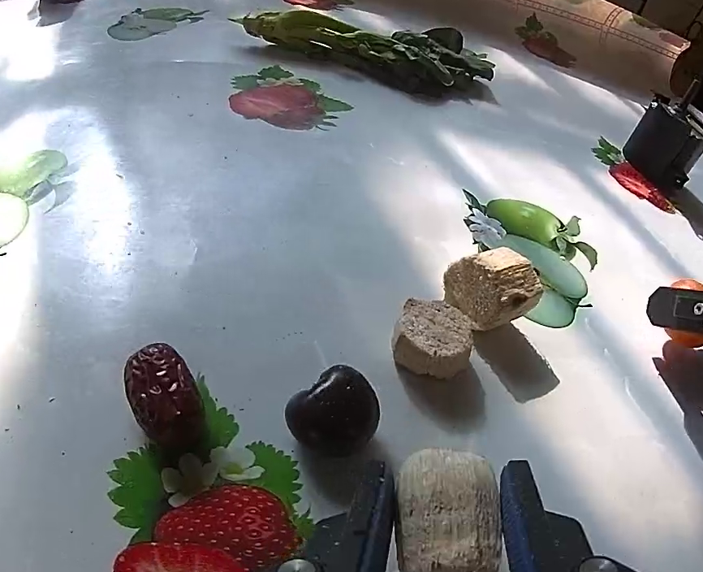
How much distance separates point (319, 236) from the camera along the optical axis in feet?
0.70

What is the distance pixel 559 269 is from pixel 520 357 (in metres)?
0.07

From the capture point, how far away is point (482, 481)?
10.7cm

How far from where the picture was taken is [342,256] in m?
0.21

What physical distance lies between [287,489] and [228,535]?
2.3cm

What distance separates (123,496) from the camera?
0.12m

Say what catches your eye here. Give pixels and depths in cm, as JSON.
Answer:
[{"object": "dark plum", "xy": [333, 407], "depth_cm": 13.5}, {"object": "pale beige chunk", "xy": [448, 517], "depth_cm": 10.2}, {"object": "red date", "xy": [162, 392], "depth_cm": 13.1}]

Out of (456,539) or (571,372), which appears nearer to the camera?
(456,539)

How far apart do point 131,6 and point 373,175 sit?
0.35 meters

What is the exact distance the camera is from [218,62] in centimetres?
31.9

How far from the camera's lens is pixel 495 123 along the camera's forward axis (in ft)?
1.09

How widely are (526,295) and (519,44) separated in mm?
441

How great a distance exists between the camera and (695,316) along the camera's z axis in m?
0.17

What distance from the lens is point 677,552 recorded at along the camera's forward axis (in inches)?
5.29

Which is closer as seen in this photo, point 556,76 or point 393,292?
point 393,292

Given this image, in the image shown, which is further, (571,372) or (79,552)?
(571,372)

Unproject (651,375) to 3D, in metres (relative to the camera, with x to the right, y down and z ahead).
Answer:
(0.134, 0.039, 0.193)

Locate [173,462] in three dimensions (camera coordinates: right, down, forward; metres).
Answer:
(-0.055, 0.050, 0.136)
